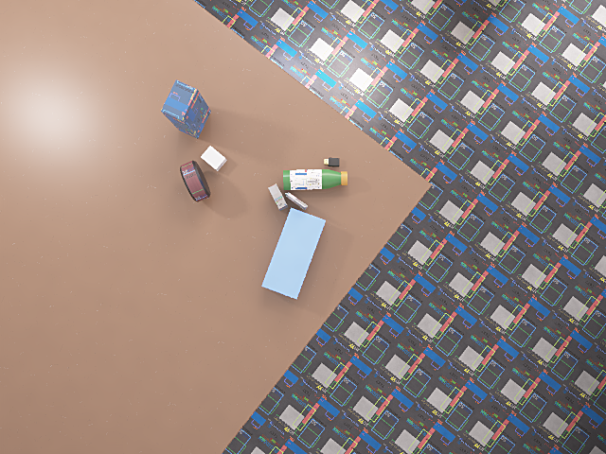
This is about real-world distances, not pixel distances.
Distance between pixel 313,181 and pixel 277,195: 0.08 m
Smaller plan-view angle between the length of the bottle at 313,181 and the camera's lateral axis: 2 degrees
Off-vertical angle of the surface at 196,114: 0 degrees
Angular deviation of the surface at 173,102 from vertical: 90 degrees
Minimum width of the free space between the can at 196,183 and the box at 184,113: 0.06 m
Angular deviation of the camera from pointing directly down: 4 degrees
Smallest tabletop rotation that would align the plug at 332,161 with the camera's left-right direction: 3 degrees
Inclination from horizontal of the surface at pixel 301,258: 0 degrees
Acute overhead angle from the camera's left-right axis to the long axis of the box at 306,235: 70 degrees
